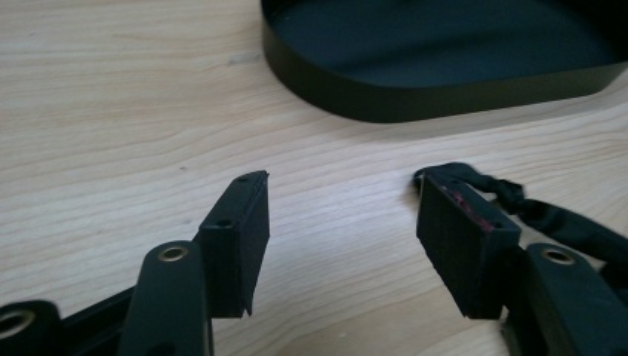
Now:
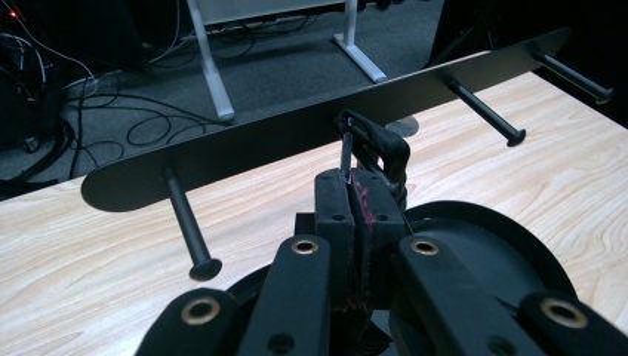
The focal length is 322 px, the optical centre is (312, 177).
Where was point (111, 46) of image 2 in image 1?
out of view
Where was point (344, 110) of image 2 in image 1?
moved
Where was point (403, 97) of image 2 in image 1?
moved
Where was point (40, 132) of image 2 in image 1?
out of view
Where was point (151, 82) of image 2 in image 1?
out of view
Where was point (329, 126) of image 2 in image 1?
moved
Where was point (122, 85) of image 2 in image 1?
out of view
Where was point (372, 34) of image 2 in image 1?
out of view
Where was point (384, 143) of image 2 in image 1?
moved
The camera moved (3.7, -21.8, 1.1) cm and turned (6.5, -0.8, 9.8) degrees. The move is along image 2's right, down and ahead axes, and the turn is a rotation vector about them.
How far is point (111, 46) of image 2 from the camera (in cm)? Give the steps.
Match in image 1: out of view, so can't triangulate
Estimated depth ≈ 132.0 cm
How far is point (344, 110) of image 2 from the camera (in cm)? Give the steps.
Match in image 1: it moved, so can't triangulate
Estimated depth ≈ 11.2 cm
